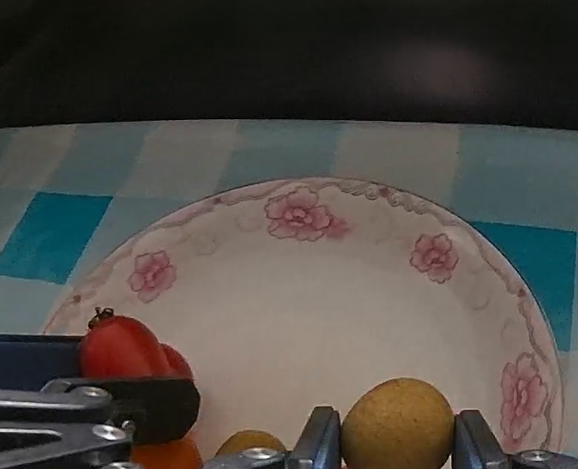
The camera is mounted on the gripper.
The estimated distance from pixel (x=57, y=195) to the round yellow-brown fruit seen at (x=396, y=427) is 10 in.
Going straight from pixel (x=208, y=363) to pixel (x=355, y=218) covers 3 in.
Depth comparison of the round yellow-brown fruit seen at (x=396, y=427) and pixel (x=203, y=191): the farther is pixel (x=203, y=191).
From the lens, pixel (x=51, y=274) is about 12 in away.
Judging by eye, pixel (x=311, y=367) is 9 in from the camera.
